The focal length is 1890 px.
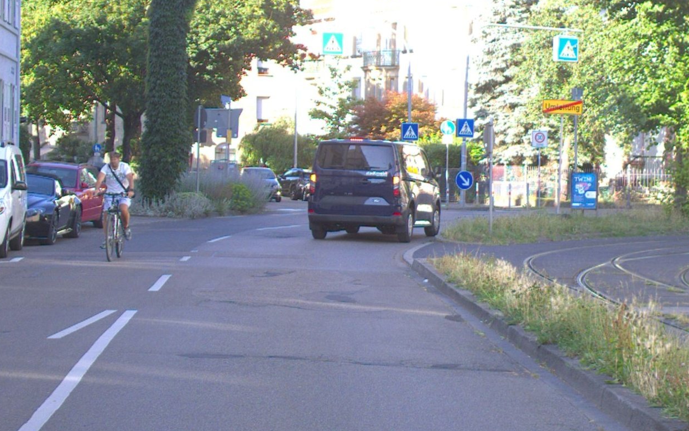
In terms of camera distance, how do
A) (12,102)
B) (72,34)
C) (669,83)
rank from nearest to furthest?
(669,83) < (12,102) < (72,34)

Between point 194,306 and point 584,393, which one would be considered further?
point 194,306

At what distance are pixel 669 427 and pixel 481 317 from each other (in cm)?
945

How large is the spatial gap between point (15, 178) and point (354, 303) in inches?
415

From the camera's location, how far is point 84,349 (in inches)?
609

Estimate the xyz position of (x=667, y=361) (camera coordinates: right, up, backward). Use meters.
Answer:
(2.23, -1.00, -13.00)

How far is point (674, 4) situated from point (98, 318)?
31164 mm

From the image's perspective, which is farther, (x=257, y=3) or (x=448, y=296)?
(x=257, y=3)

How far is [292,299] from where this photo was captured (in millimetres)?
21720

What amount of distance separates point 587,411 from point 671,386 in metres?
1.08

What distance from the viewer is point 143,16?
69.1m

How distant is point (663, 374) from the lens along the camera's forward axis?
1247 centimetres

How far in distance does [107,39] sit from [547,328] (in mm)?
55034

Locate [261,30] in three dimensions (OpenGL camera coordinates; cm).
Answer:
(-304, 674, -6960)

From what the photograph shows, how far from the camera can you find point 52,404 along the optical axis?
40.0ft

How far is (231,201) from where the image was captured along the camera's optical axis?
50.4 metres

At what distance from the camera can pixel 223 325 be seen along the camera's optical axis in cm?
1810

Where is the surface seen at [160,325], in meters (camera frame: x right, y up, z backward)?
(-1.75, -1.03, -18.05)

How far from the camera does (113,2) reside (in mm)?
69806

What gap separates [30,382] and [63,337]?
3.41 metres

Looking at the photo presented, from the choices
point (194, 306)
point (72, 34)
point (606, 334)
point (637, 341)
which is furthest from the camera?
point (72, 34)

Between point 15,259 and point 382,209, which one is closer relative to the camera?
point 15,259

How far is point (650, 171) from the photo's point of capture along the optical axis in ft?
259
